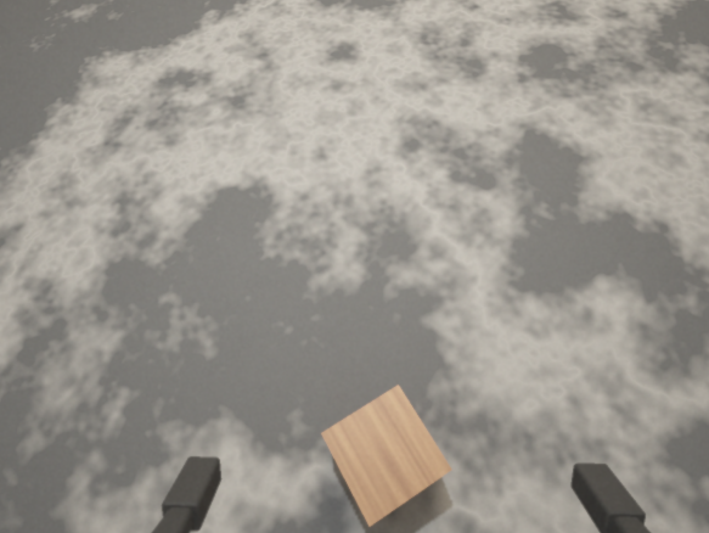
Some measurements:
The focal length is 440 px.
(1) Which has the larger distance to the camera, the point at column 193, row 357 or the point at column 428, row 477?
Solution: The point at column 193, row 357.
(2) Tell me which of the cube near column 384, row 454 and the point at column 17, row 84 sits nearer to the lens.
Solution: The cube near column 384, row 454.
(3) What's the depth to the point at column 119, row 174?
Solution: 28.6 cm.
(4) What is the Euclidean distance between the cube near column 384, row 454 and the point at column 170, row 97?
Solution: 28.6 cm.
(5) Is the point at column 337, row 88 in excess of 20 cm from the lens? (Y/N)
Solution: Y.
